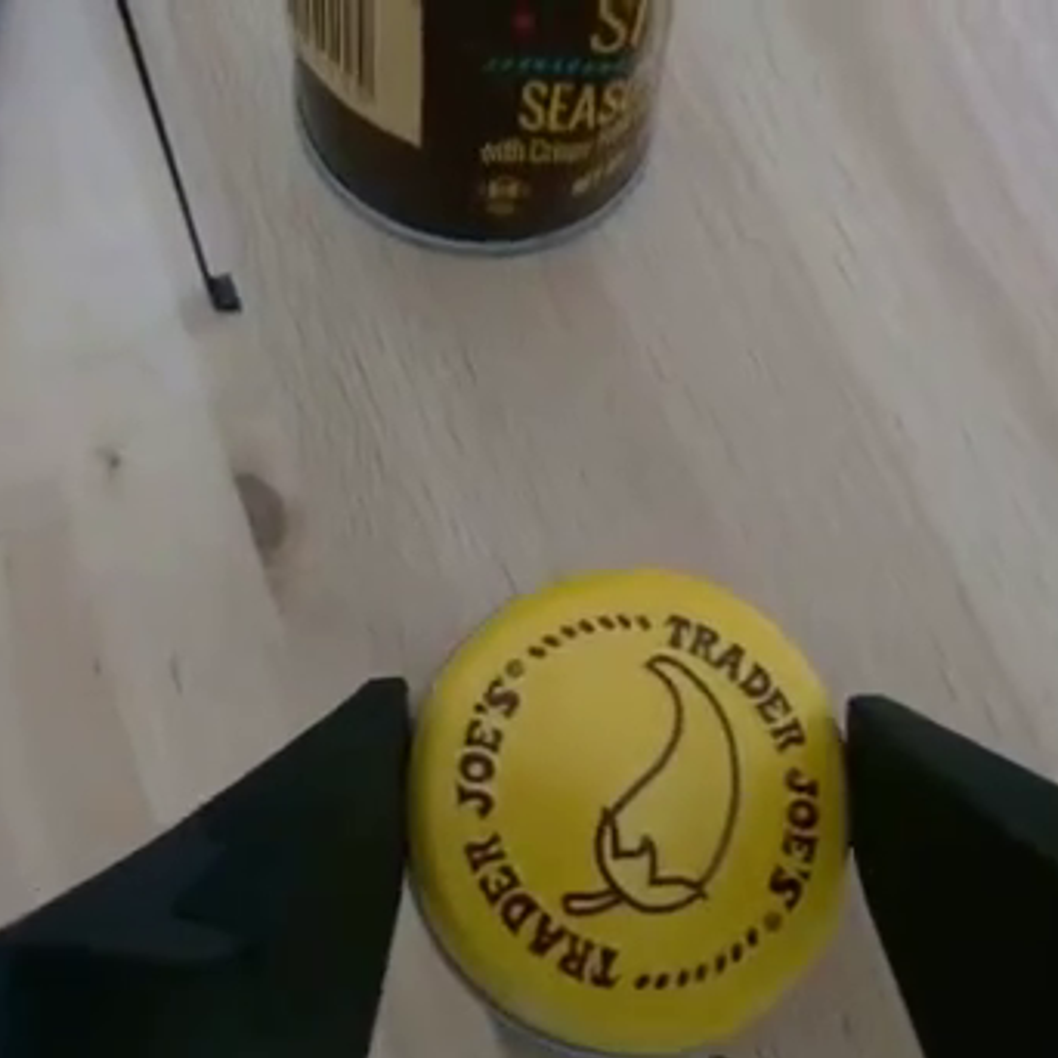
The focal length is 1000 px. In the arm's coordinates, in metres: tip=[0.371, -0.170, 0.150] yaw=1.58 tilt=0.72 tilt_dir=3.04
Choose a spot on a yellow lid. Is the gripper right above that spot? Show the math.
Yellow lid: pixel (626, 812)
Spot straight below the gripper: (637, 734)
Offset right in the picture ≈ -0.001 m
Offset up in the picture ≈ -0.009 m
Picture right, in the arm's axes = (cos(yaw), sin(yaw)) = (cos(1.58), sin(1.58)) = (-0.009, 1.000)
Picture up, in the arm's axes = (-sin(yaw), cos(yaw)) = (-1.000, -0.009)
Move = offset right × picture right + offset up × picture up = -0.001 × (-0.009, 1.000) + (-0.009) × (-1.000, -0.009) = (0.009, -0.001) m
Target = tip + move = (0.371, -0.170) + (0.009, -0.001) = (0.380, -0.171) m
Distance to move = √(0.009² + (-0.001)²) = 0.009 m
Lined up (within 0.02 m)? 0.009 < 0.02, so yes
